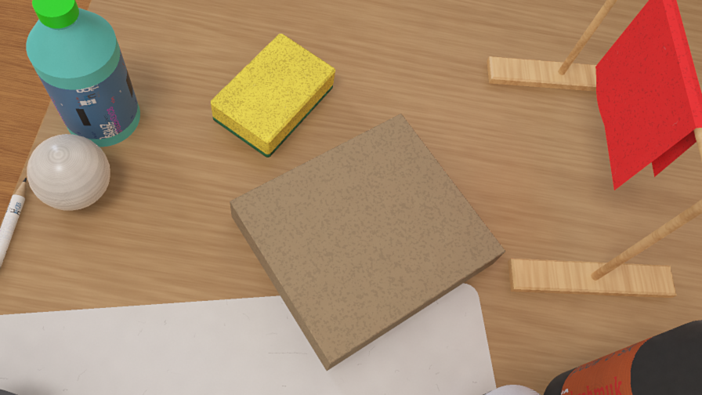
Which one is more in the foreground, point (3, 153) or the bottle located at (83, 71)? The bottle located at (83, 71).
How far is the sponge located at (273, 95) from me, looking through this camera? 616 mm.
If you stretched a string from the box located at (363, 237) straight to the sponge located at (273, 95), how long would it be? 170 mm.
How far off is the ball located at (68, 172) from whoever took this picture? 526 mm.
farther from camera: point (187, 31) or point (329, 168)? Point (187, 31).
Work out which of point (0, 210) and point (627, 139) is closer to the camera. Point (627, 139).
